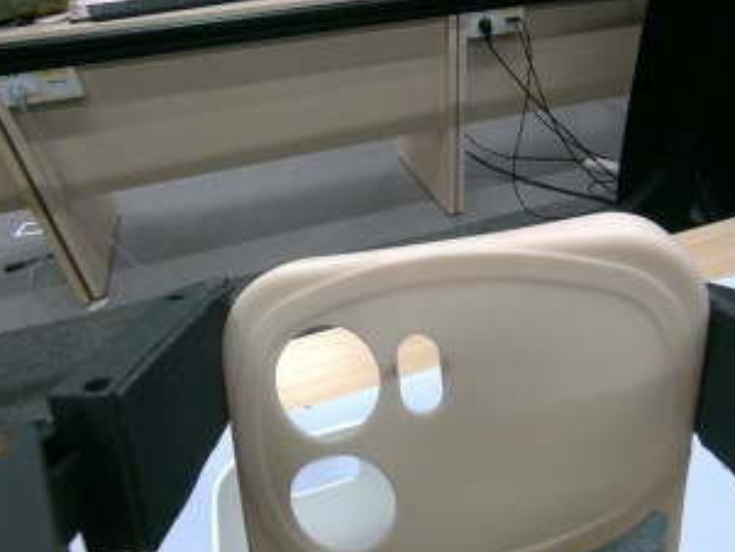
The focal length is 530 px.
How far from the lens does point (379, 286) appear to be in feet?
0.273

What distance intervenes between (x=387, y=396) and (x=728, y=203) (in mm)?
1517

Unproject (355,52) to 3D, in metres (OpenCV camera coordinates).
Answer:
(-0.032, -0.615, 1.453)

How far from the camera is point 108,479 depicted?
0.067 m

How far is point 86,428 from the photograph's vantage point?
65 millimetres

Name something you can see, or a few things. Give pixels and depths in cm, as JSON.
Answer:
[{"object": "beige phone case", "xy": [477, 377], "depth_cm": 8.6}]

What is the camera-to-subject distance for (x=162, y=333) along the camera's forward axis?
7.7 centimetres

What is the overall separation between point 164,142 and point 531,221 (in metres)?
1.145

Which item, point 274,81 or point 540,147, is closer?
point 274,81

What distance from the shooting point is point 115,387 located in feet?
0.214

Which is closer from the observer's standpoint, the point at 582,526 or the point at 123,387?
the point at 123,387

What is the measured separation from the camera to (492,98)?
1.624m

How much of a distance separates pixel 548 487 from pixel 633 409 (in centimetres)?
2.0

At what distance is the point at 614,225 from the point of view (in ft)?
0.266

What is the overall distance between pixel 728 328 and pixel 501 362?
36 millimetres

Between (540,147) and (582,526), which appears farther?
(540,147)

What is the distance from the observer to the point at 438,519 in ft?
0.305

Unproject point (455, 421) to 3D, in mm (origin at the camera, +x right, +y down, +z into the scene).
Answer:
(15, 24, 89)
